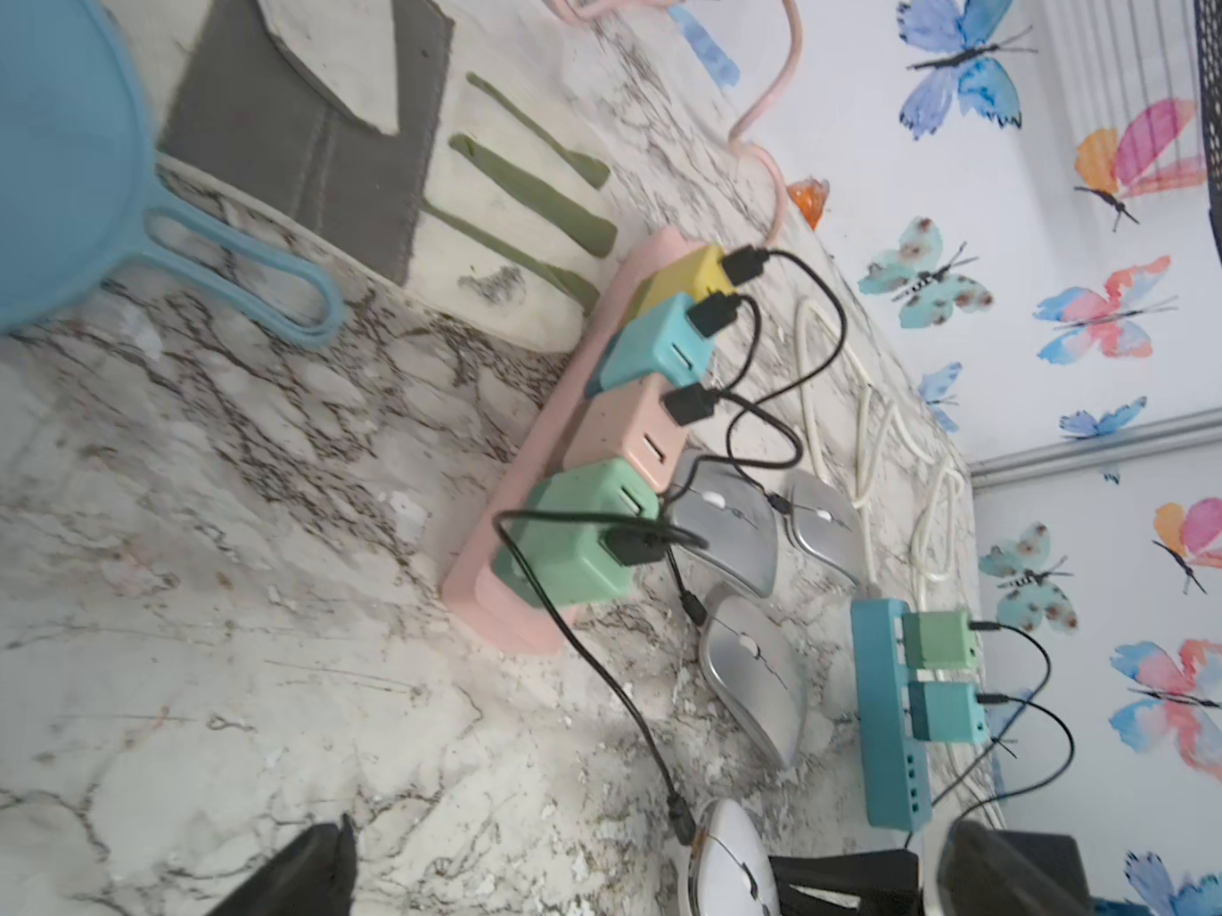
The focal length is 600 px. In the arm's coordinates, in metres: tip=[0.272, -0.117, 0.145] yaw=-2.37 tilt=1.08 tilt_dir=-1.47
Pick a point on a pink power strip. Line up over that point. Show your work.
Pink power strip: pixel (504, 619)
Spot straight below the gripper: (299, 779)
Gap right in the picture ≈ 0.050 m
Gap up in the picture ≈ 0.046 m
Picture right, in the arm's axes = (cos(yaw), sin(yaw)) = (cos(-2.37), sin(-2.37)) = (-0.717, -0.697)
Picture up, in the arm's axes = (-sin(yaw), cos(yaw)) = (0.697, -0.717)
Move = gap right * picture right + gap up * picture up = 0.050 * (-0.717, -0.697) + 0.046 * (0.697, -0.717) = (-0.004, -0.068) m
Target = tip + move = (0.272, -0.117) + (-0.004, -0.068) = (0.268, -0.185) m
Distance to move = sqrt((-0.004)^2 + (-0.068)^2) = 0.068 m
Lined up already (within 0.02 m)? 0.068 >= 0.02, so no
